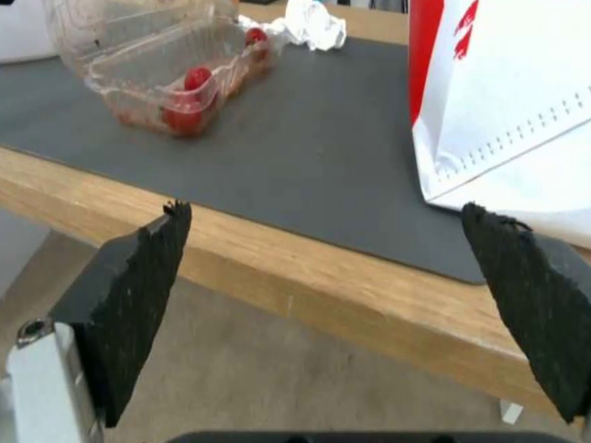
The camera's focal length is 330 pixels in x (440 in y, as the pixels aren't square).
Is the spot at pixel column 241, row 420 nearer the camera than the spot at pixel column 527, row 176 is? Reply YES or NO.
NO
Distance from camera to the spot at pixel column 475, row 29: does it exceed 0.3 m? Reply YES or NO.
NO
So how far away from us is the spot at pixel column 187, row 339 in this picture, in m?
1.150
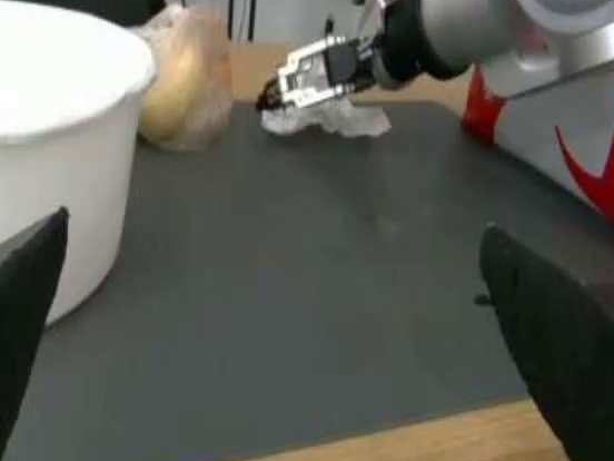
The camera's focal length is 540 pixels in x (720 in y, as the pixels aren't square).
Is the spot at pixel column 606, row 56 nearer the camera than the spot at pixel column 226, row 216 is? Reply YES or NO.
YES
Distance from camera to the spot at pixel column 472, row 443: does it exceed 0.4 m? Reply YES or NO.
NO
So how far away from us is the spot at pixel column 486, row 45 in this picture, in m?
0.376
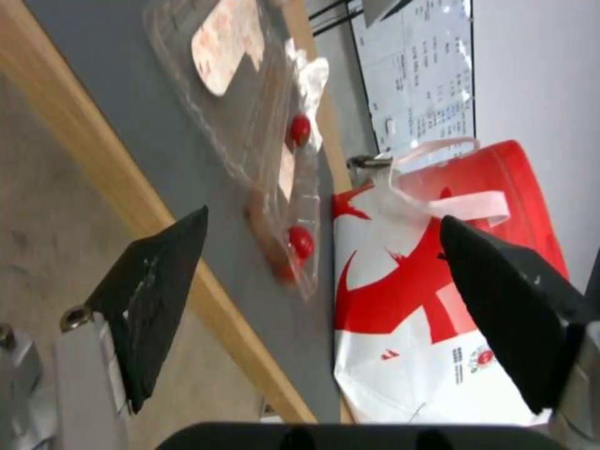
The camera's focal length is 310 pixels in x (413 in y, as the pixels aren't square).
Is the spot at pixel column 183, row 135 nearer the camera than the spot at pixel column 429, row 322 is? Reply YES or NO.
YES
Distance from camera to the spot at pixel column 569, row 125: does it exceed 6 m? Reply YES or NO.
NO
So how far away from us is the spot at pixel column 110, row 185 in this picture, in m?
0.145
